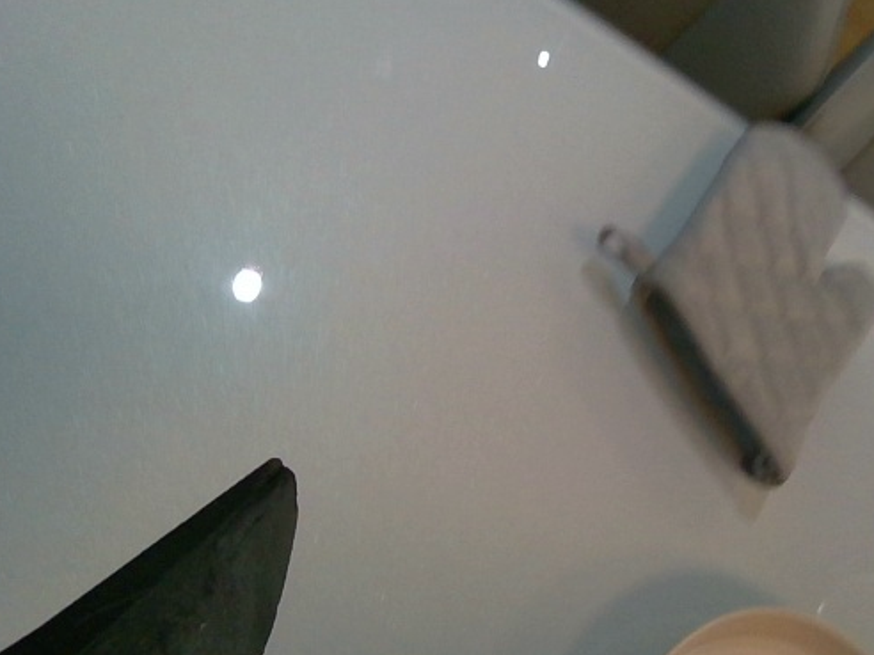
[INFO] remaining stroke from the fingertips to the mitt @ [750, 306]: 300 millimetres.
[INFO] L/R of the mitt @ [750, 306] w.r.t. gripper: Right.
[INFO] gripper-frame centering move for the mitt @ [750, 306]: 130 millimetres to the right, 125 millimetres down.
